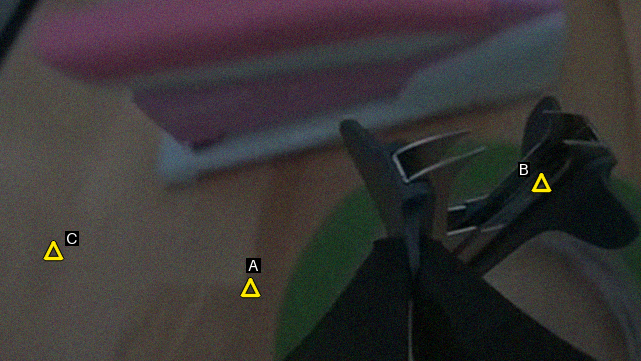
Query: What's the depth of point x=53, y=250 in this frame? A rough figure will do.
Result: 248 millimeters
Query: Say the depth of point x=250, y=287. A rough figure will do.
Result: 207 millimeters
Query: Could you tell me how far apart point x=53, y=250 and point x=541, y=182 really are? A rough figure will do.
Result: 205 millimeters
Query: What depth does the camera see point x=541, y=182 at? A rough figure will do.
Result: 126 millimeters
